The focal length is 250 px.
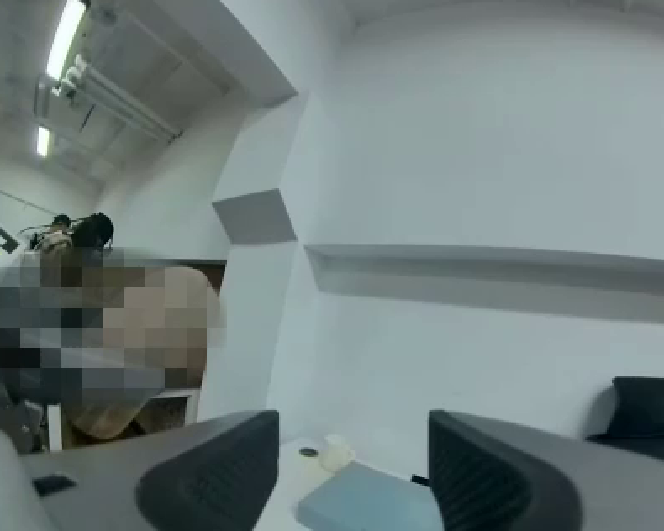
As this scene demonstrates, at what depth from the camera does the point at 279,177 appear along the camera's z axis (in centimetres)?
89.3

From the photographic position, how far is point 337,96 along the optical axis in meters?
1.214

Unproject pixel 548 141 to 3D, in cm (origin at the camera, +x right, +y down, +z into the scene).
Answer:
(72.5, -43.5, 65.1)

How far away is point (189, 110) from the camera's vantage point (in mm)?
2516

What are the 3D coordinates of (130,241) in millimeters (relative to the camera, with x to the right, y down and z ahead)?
(-2081, -277, 2258)

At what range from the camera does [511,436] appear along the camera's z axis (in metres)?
0.055

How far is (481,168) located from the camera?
0.739 m

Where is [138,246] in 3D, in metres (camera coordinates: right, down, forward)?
(-1.799, -0.202, 2.067)

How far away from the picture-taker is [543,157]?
64.8 cm

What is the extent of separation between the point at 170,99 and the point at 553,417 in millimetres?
3885

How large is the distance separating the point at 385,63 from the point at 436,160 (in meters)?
0.783

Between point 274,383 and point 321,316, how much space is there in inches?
12.89

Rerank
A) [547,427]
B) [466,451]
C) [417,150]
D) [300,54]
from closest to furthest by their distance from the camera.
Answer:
[466,451], [547,427], [417,150], [300,54]

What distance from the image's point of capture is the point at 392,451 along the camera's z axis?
73.2 cm

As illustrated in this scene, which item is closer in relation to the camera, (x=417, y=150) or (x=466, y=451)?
(x=466, y=451)

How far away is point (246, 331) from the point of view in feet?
3.139

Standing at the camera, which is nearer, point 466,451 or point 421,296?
point 466,451

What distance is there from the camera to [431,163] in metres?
0.833

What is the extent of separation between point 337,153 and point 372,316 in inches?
27.76

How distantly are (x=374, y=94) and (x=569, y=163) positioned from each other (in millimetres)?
886

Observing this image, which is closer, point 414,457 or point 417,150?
point 414,457

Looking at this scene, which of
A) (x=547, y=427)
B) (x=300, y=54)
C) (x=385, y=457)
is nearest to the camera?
(x=547, y=427)

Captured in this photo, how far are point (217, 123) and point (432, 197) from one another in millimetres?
2100
